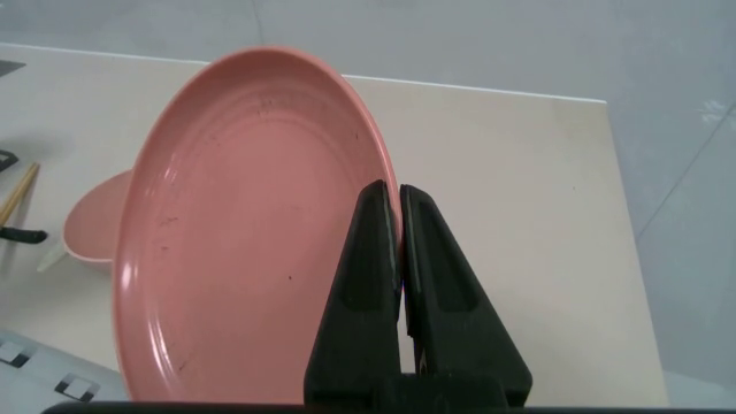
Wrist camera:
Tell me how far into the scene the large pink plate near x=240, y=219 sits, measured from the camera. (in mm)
177 millimetres
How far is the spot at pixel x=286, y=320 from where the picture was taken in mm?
153 millimetres
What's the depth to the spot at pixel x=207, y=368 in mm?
169 millimetres
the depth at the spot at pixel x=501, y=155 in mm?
550 millimetres
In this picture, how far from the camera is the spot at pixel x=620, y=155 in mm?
669 millimetres
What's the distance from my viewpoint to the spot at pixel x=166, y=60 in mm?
834 millimetres
